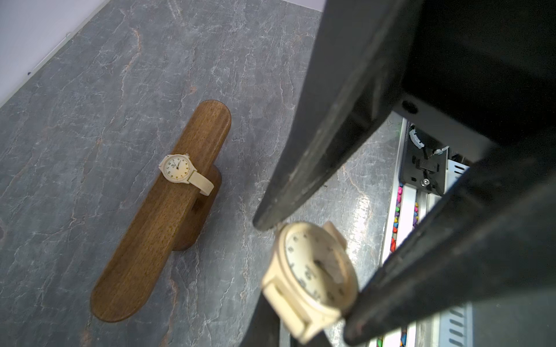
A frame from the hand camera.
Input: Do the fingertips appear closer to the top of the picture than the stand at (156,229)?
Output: no
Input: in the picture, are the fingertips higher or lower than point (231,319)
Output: higher
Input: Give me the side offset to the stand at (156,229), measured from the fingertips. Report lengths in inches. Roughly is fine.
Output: left 5
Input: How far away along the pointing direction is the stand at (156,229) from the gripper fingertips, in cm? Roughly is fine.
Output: 10
